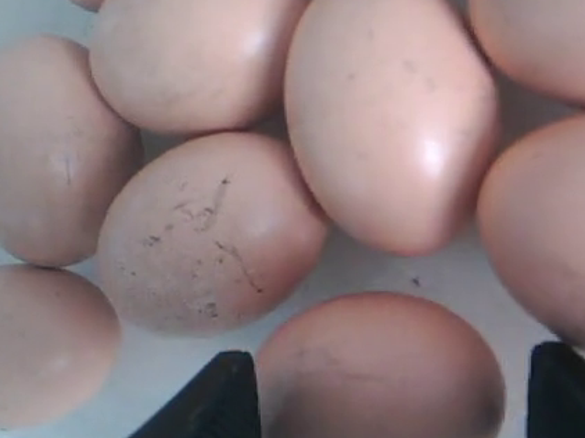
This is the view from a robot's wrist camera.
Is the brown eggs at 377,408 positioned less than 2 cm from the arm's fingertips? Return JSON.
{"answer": true}
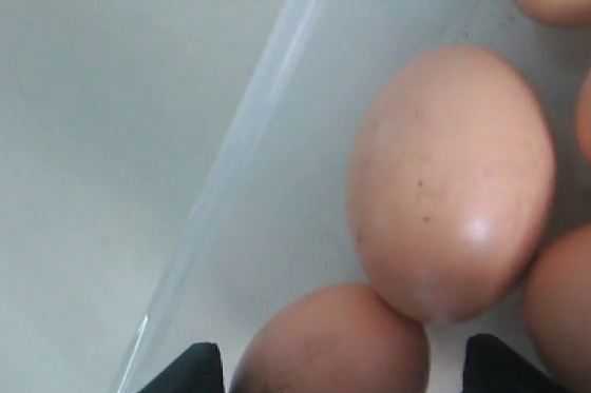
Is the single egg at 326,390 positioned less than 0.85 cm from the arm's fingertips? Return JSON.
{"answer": false}
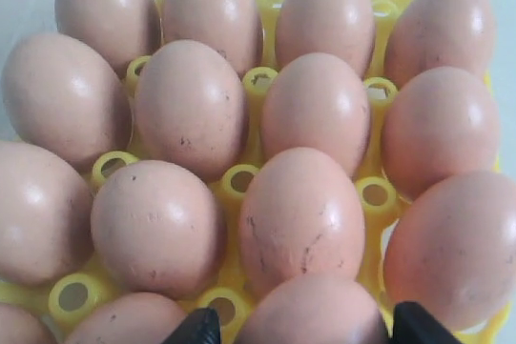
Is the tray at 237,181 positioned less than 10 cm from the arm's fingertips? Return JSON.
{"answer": true}
